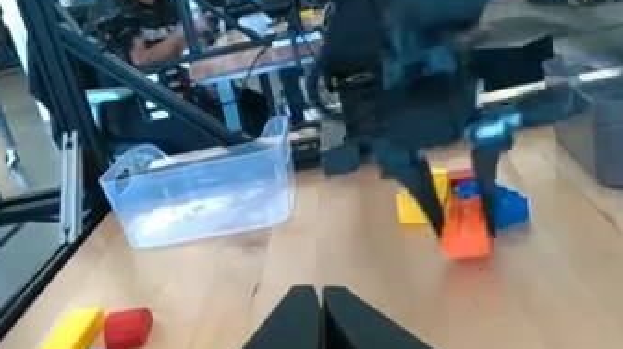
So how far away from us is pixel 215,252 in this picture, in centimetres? 57.3 centimetres from the camera.
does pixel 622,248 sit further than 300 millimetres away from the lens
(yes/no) yes
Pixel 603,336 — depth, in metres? Looks like 0.351 metres.
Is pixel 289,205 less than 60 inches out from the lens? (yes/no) yes
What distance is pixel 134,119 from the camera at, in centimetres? It's roughly 78.2 centimetres from the lens.
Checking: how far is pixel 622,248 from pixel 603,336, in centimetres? Somewhere around 10.9 centimetres.
